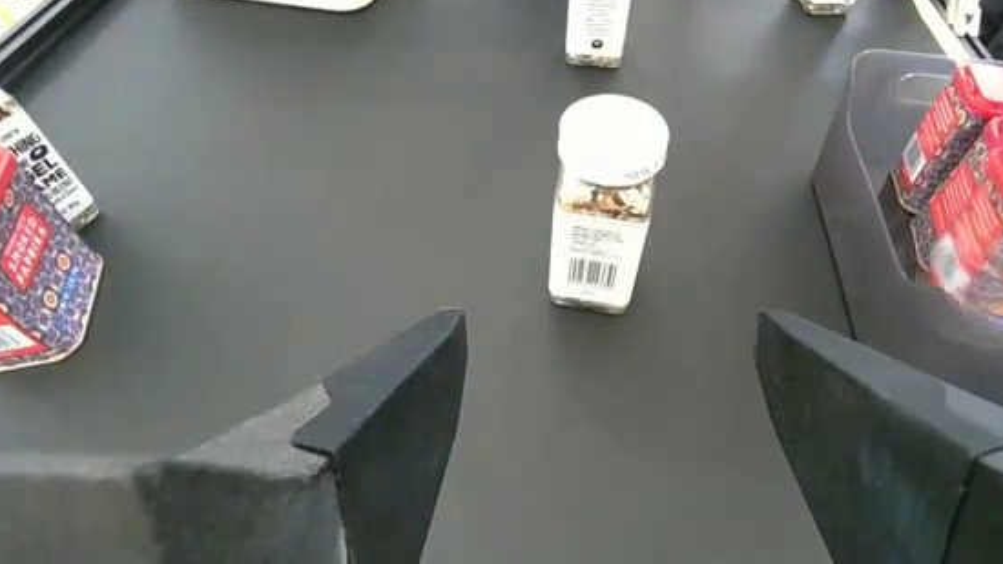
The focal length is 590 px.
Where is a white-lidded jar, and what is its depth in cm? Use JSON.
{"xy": [613, 128], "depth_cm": 24.5}
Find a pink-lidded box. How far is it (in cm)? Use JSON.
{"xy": [33, 265], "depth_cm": 26.1}
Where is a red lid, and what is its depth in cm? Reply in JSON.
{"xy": [982, 81], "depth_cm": 31.5}
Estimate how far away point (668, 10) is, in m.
0.511
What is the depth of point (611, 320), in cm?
30.8
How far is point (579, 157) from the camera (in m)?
0.240
